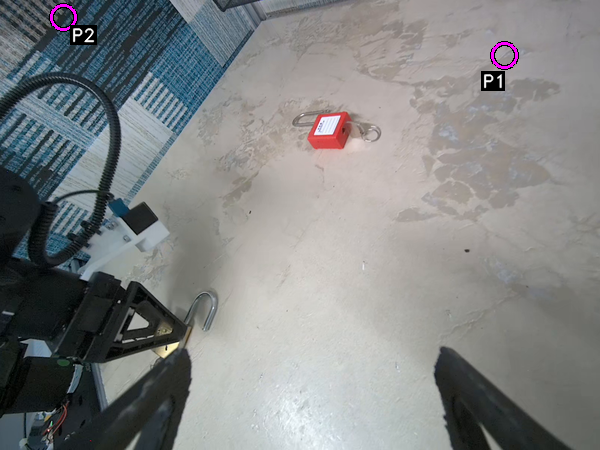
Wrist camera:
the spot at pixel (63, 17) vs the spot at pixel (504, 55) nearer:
the spot at pixel (504, 55)
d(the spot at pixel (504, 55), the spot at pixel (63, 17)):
71.3 cm
